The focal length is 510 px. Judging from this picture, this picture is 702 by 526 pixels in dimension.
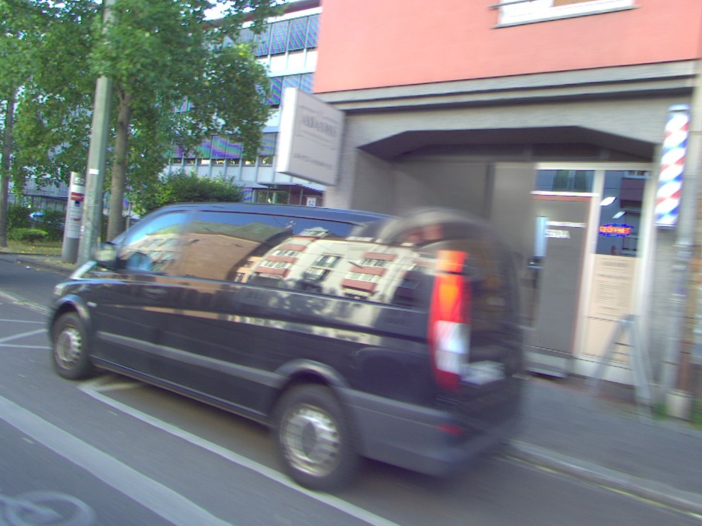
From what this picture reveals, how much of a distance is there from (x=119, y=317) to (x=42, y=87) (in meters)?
14.7

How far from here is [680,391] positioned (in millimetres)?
5871

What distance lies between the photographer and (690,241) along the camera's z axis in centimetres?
605

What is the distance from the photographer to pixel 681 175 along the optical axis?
608 cm

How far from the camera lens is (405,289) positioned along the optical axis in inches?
121

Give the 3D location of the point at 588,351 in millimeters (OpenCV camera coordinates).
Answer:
(3565, 1282, 7470)

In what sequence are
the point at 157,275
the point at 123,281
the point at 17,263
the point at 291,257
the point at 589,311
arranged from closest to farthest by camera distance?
the point at 291,257 < the point at 157,275 < the point at 123,281 < the point at 589,311 < the point at 17,263

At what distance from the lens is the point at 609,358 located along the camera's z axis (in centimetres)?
638

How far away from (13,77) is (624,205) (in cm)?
1658

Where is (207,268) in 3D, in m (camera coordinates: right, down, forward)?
(-1.15, 0.05, 4.12)

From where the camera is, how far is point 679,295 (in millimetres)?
5933

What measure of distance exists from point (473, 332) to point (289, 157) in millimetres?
5497

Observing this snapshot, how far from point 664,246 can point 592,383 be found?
221 cm

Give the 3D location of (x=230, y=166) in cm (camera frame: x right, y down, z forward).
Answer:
(-784, -606, 3325)

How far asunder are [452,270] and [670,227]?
441 cm

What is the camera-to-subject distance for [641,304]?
23.4ft

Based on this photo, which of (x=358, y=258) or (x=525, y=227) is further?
(x=525, y=227)

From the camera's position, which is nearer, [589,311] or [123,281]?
[123,281]

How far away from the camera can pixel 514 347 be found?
3.70m

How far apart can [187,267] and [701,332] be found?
18.8 feet

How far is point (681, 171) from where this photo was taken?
240 inches

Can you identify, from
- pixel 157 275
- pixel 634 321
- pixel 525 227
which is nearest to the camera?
pixel 157 275

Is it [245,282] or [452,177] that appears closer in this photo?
[245,282]
